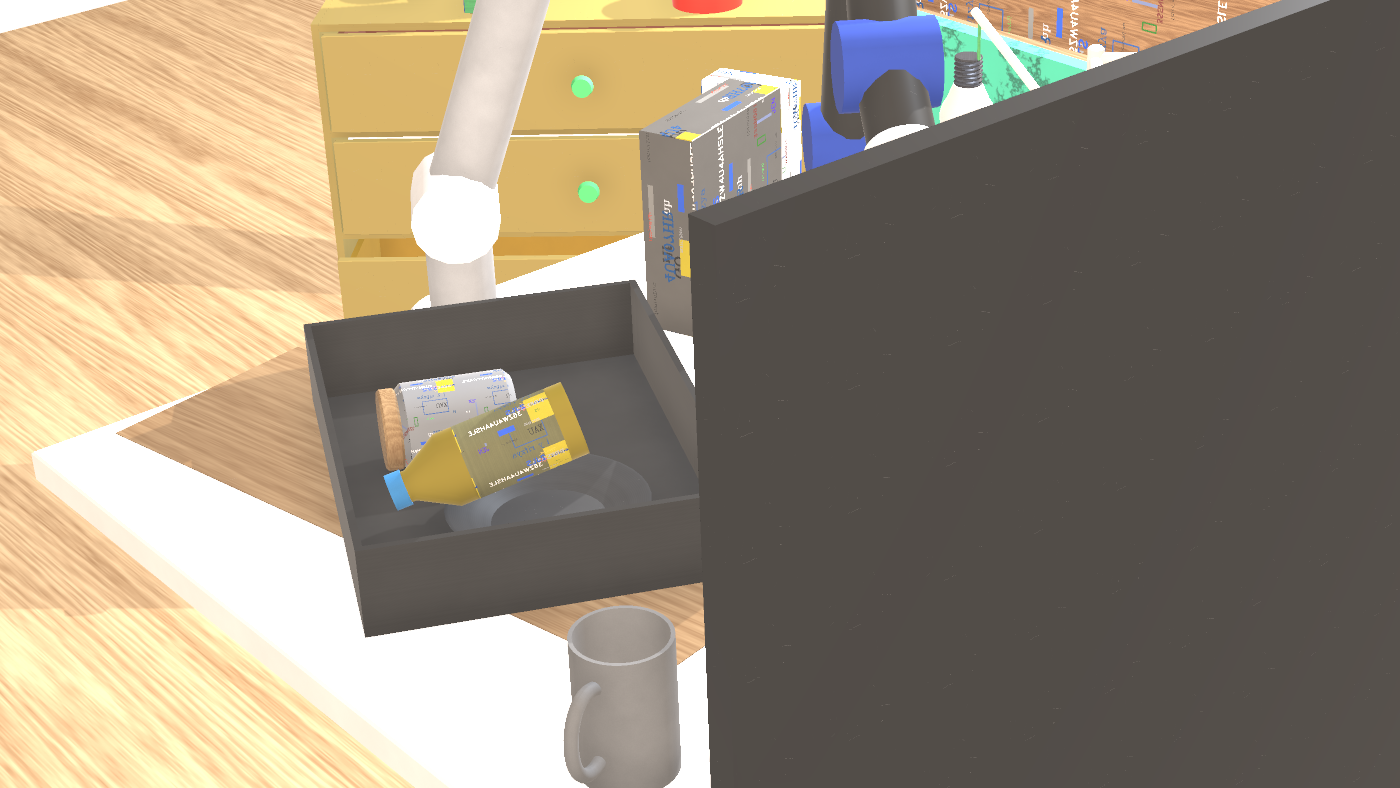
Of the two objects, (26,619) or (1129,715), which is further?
(26,619)

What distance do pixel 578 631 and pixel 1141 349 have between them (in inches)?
16.69

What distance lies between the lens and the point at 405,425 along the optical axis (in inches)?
73.15

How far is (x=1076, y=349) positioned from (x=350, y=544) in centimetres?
64.6

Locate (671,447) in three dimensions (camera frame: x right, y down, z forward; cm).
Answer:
(-2.4, 4.5, 192.3)

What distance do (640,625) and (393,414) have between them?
1.384 feet

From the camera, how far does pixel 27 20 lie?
5136 mm

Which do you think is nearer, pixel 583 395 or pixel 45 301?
pixel 583 395

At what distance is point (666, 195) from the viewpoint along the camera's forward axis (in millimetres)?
2065

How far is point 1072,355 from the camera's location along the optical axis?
50.69 inches

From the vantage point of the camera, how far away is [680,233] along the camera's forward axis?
6.806 feet

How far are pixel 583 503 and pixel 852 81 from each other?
0.41 meters

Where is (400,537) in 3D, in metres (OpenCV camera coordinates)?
(-0.239, 0.114, 1.806)

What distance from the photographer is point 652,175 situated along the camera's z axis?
2.06m

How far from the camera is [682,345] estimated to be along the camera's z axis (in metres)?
2.10

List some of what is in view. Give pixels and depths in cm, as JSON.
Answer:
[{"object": "box", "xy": [700, 174], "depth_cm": 204.9}]

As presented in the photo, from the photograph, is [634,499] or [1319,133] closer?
[1319,133]

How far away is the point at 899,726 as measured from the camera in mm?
1300
